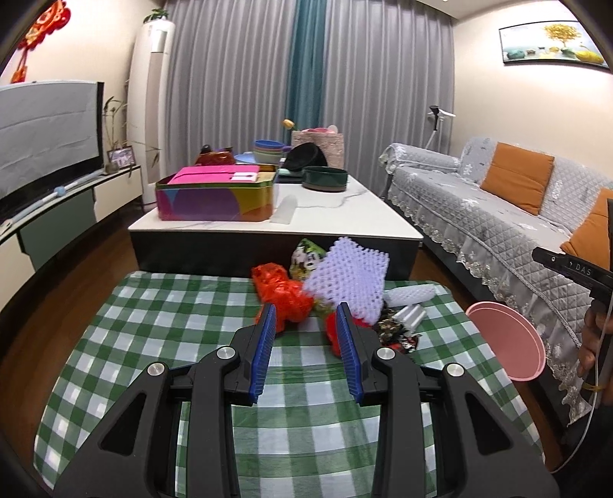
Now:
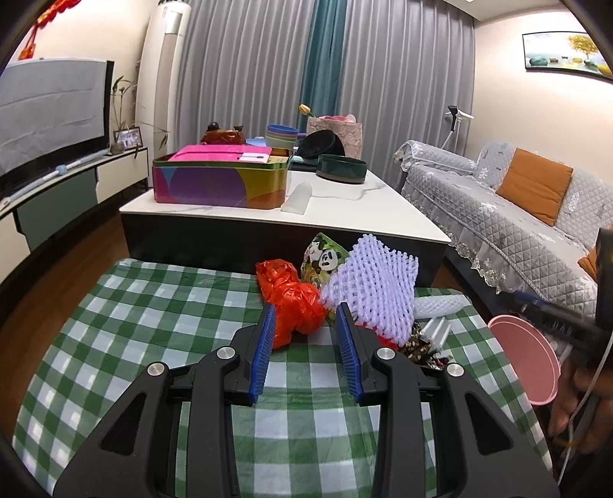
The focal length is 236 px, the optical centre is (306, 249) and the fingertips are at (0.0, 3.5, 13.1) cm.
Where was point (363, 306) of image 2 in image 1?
[337, 294]
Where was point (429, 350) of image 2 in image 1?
[399, 329]
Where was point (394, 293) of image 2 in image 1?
[364, 283]
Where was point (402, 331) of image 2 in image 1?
[371, 312]
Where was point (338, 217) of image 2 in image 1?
[320, 224]
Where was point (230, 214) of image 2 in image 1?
[227, 227]
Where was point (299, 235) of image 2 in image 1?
[287, 241]
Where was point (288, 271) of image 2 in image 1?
[279, 272]
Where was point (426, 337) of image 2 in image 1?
[399, 320]
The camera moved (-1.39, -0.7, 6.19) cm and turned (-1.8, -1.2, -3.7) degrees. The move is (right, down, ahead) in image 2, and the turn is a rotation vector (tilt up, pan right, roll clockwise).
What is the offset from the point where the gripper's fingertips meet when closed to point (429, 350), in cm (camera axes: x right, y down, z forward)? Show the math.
Match in image 1: (399, 329)
Lens distortion: too large to triangulate
Depth ≈ 21.7 cm
Right of the camera ≈ 13.4 cm
Down from the camera ≈ 11.1 cm
From the fingertips = (right, down, depth) - fingertips = (13.4, 11.1, 21.7) - (0.0, 3.5, 13.1) = (13.4, 7.6, 8.6) cm
Would closing now pinch that exact spot? no
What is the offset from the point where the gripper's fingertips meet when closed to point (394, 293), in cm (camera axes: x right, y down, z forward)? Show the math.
Match in image 1: (364, 283)
Lens distortion: too large to triangulate
Depth ≈ 23.5 cm
Right of the camera ≈ 9.2 cm
Down from the camera ≈ 4.6 cm
From the fingertips = (right, down, depth) - fingertips = (9.2, 4.6, 23.5) - (0.0, 3.5, 13.1) = (9.2, 1.1, 10.4) cm
Would closing now pinch that exact spot? no
